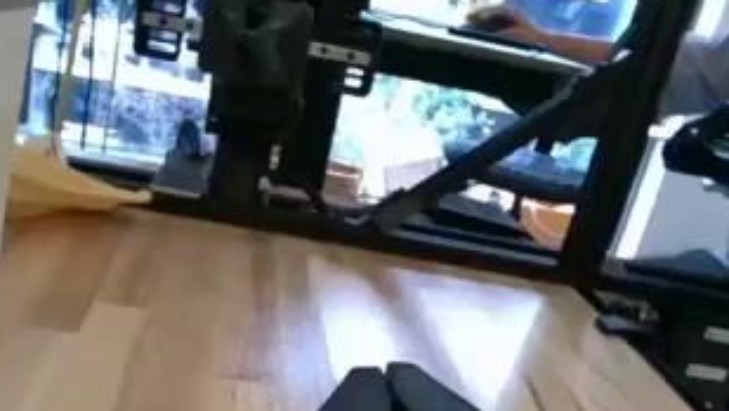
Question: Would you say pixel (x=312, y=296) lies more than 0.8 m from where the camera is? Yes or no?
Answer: no

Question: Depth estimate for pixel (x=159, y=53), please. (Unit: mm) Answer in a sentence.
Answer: Looking through the camera, pixel (x=159, y=53) is about 600 mm away.

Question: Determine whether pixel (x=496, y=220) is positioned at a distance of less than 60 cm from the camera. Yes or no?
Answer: no

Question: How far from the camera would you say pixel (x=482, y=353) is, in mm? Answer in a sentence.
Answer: The camera is separated from pixel (x=482, y=353) by 594 mm.

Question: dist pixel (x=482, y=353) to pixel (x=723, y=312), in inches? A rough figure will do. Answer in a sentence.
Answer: A straight line from pixel (x=482, y=353) to pixel (x=723, y=312) would be 15 in long.

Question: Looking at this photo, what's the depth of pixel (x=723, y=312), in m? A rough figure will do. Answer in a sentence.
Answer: The camera is separated from pixel (x=723, y=312) by 0.83 m.

